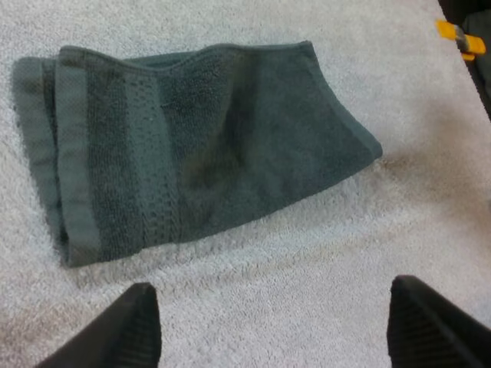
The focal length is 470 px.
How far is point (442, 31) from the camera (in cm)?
61.0
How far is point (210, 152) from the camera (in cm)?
34.2
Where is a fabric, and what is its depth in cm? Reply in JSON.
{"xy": [181, 147], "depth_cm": 32.9}
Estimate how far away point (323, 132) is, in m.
0.417
